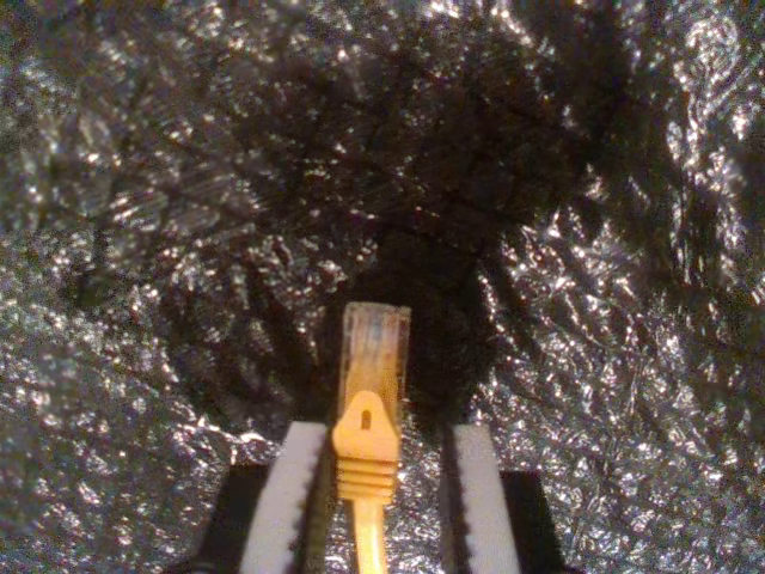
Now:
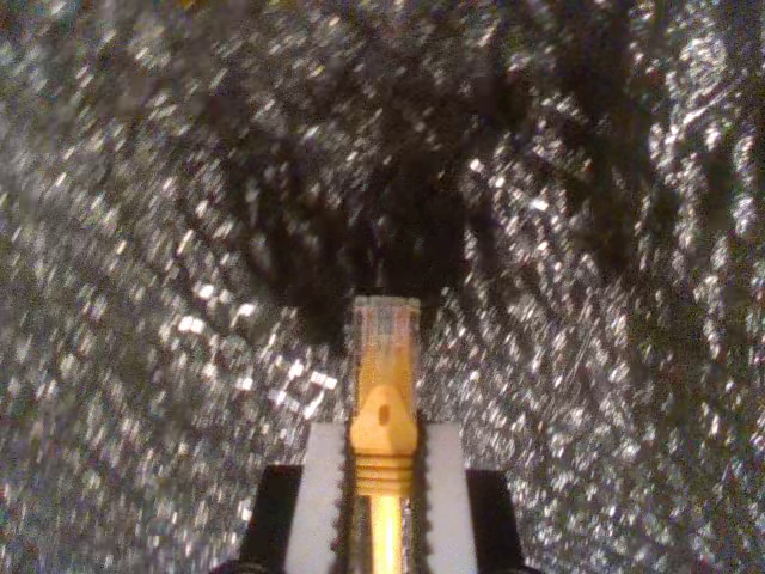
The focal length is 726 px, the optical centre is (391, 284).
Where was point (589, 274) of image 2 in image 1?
[627, 299]
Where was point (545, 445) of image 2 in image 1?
[615, 484]
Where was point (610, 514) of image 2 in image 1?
[703, 546]
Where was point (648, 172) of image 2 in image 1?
[673, 176]
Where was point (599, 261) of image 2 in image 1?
[635, 283]
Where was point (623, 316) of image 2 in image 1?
[675, 337]
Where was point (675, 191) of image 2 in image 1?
[710, 190]
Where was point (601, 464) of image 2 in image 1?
[683, 496]
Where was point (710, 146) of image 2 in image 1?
[740, 133]
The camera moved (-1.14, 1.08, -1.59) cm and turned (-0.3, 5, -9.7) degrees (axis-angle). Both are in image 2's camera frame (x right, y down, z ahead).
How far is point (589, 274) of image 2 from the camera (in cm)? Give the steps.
Same point in image 1: (627, 299)
Lens distortion: small
Without the rotation = (627, 299) rotated by (0.3, -5, 9.7) degrees = (554, 328)
Disparity in y = 328 - 274 = 54 px
Pixels from centre = 328 - 284 = 44 px
Depth = (focal length * move down - pixels from centre * move ahead) / disparity = (726 * 1.08 - 44 * (-1.59)) / 54 = (784.08 - (-69.96)) / 54 = 854.04 / 54 = 15.8 cm
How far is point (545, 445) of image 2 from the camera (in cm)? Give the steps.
Same point in image 1: (615, 484)
Lens distortion: small
Without the rotation = (615, 484) rotated by (0.3, -5, 9.7) degrees = (512, 505)
Disparity in y = 505 - 445 = 60 px
Pixels from centre = 505 - 284 = 221 px
Depth = (focal length * move down - pixels from centre * move ahead) / disparity = (726 * 1.08 - 221 * (-1.59)) / 60 = (784.08 - (-351.39)) / 60 = 1135.47 / 60 = 18.9 cm
